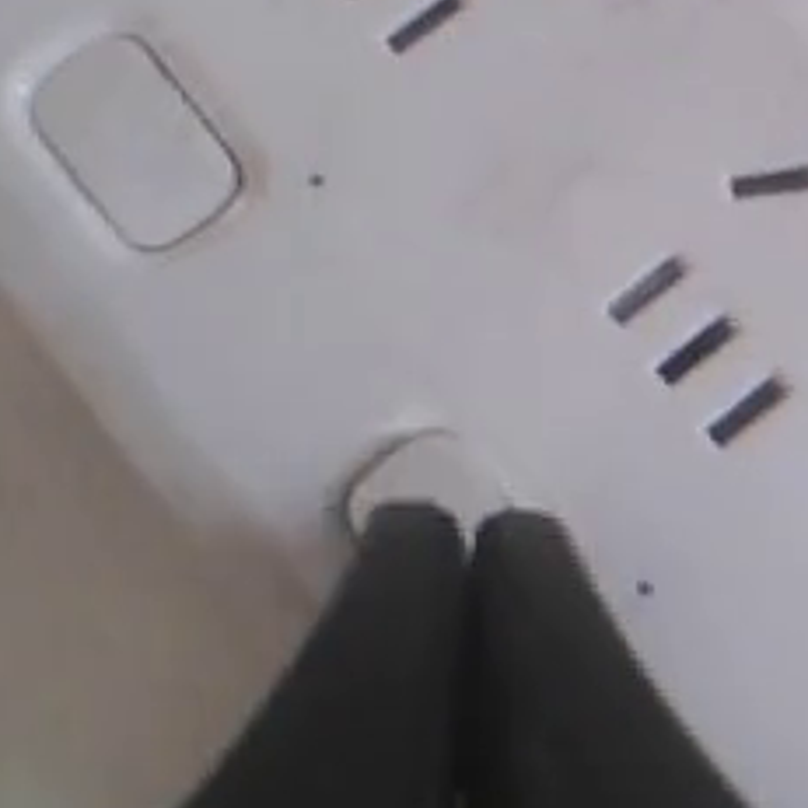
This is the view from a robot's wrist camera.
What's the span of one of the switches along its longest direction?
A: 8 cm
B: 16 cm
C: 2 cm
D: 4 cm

C

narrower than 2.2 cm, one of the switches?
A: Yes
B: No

A

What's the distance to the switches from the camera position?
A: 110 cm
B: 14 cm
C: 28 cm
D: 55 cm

B

